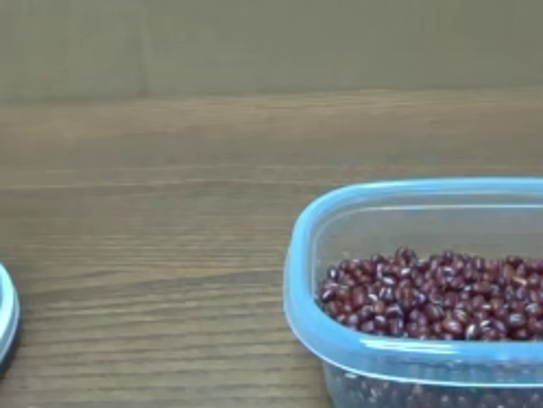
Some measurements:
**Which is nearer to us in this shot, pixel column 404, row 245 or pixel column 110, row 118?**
Pixel column 404, row 245 is nearer.

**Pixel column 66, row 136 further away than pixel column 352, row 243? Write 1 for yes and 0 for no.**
1

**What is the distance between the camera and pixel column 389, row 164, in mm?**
Looks like 507 mm.

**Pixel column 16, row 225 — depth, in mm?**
470 mm or so.

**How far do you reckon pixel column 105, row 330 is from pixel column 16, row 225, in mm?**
Looks like 135 mm.

